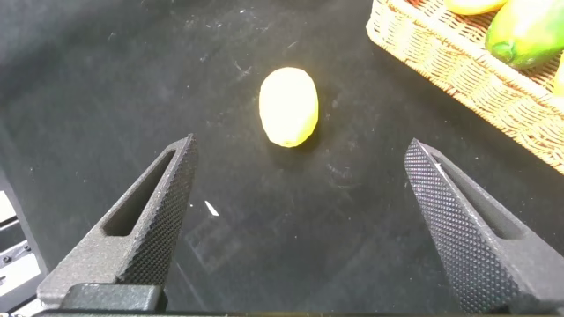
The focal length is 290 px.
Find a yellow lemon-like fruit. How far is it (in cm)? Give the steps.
Location: (288, 106)
Endpoints: (288, 67), (288, 146)
Span in the image = 146 - 67 = 79 px
Actual span ≈ 8.3 cm
Depth = focal length × actual span / span in the image = 290 × 8.3 / 79 = 30.5 cm
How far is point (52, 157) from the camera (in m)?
0.378
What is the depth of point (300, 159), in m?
0.309
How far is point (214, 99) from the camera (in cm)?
35.2
